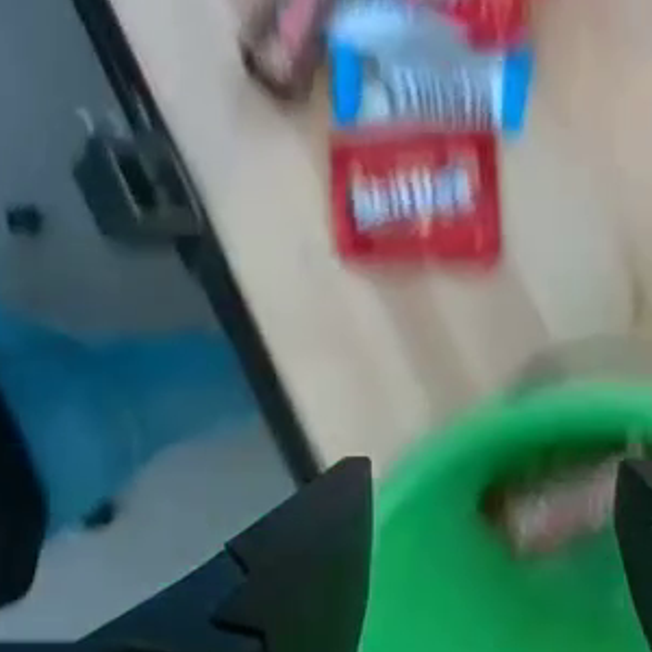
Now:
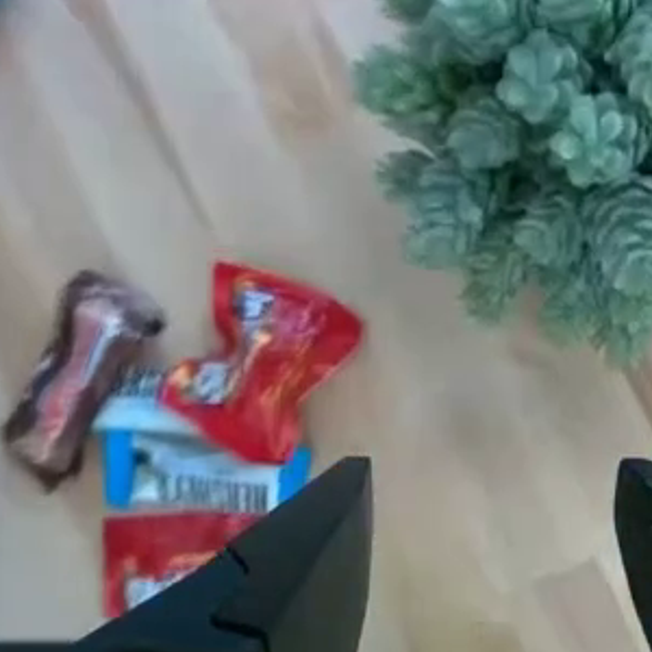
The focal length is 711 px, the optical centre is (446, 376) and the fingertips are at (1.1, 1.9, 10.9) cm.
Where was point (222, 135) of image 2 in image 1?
out of view
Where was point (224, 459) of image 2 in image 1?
[451, 58]
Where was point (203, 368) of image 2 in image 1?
out of view
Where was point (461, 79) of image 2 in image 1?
out of view
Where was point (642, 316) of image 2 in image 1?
out of view
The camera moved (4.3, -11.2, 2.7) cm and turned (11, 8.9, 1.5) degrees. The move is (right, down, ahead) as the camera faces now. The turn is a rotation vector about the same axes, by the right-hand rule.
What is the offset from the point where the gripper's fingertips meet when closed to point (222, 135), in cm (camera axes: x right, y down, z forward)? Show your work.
Match in image 1: out of view, so can't triangulate
Estimated depth ~ 31.5 cm
Right of the camera = (x - centre x) * depth / focal length = (222 - 446) * 31.5 / 711 = -9.9 cm
Down from the camera = (y - centre y) * depth / focal length = (135 - 376) * 31.5 / 711 = -10.7 cm
From the fingertips = (right, down, depth) - fingertips = (-9.9, -10.7, 31.5) - (1.1, 1.9, 10.9) = (-11.0, -12.6, 20.6) cm
Between the fingers? no
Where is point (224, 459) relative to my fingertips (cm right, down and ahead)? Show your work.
Match in image 1: (451, 58)
Lens distortion: small
Corrected for the turn = (451, 58) rotated by (-11, -8.9, -1.5) degrees = (336, 210)
Parallax in y = 210 - 459 = -249 px
Pixels from centre = 210 - 376 = -166 px
Depth = (focal length * move down - pixels from centre * move ahead) / parallax = (711 * (-11.2) - (-166) * 2.7) / (-249) = (-7963.2 - (-448.2)) / (-249) = -7515 / (-249) = 30.2 cm
Right of the camera = (x - centre x) * depth / focal length = (224 - 446) * 30.2 / 711 = -9.4 cm
Down from the camera = (y - centre y) * depth / focal length = (459 - 376) * 30.2 / 711 = 3.5 cm
From the fingertips = (right, down, depth) - fingertips = (-9.4, 3.5, 30.2) - (1.1, 1.9, 10.9) = (-10.5, 1.6, 19.3) cm
Between the fingers? no
